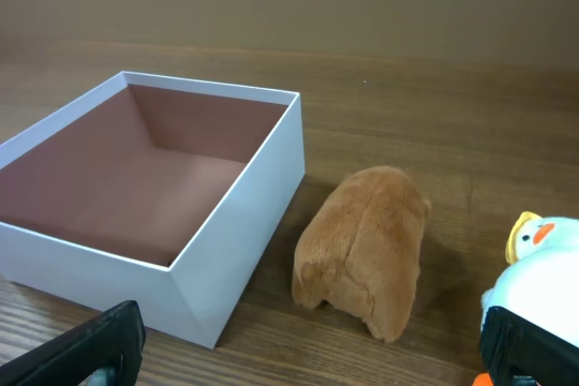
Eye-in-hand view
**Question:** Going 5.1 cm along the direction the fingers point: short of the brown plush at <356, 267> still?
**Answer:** yes

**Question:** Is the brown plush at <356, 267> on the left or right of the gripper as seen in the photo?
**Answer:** right

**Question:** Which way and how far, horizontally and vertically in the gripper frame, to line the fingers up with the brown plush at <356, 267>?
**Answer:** 2.1 cm right; 4.9 cm down

